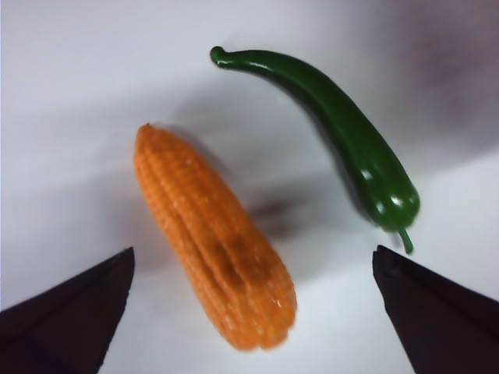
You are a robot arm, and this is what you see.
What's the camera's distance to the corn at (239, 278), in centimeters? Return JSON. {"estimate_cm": 16.1}
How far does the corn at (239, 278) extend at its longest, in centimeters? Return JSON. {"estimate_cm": 12.5}
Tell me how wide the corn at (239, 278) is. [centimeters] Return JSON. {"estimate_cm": 4.0}
